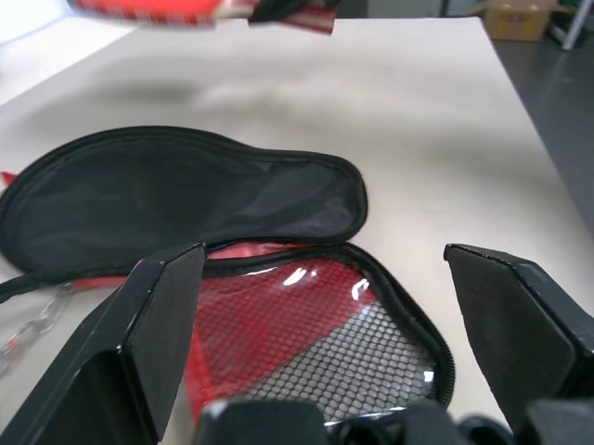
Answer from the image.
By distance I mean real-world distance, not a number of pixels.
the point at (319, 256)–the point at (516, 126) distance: 25.9 centimeters
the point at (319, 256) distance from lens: 23.0 centimeters
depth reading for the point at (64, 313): 20.8 centimeters
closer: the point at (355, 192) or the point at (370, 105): The point at (355, 192)
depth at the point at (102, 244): 24.8 centimeters
